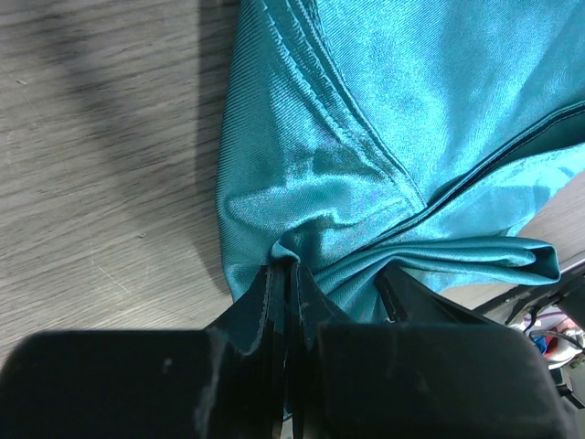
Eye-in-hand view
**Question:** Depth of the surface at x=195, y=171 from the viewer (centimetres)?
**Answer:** ~10.3 centimetres

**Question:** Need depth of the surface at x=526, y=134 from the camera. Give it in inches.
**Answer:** ~6.5 inches

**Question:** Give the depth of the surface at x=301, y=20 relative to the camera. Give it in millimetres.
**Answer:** ~86 millimetres

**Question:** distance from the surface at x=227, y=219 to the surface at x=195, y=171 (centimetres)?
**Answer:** ~2.2 centimetres

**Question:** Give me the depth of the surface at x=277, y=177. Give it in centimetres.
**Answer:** ~11.6 centimetres

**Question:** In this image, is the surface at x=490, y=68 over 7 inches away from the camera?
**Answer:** No

